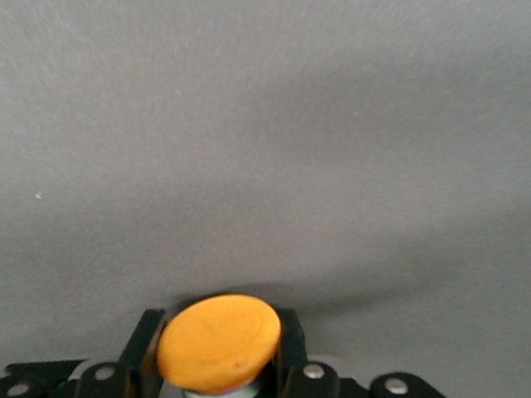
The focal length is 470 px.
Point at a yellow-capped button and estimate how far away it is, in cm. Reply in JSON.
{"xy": [214, 348], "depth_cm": 14.3}
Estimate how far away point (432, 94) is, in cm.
15.2
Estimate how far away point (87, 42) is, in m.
0.148
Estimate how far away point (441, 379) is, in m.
0.175
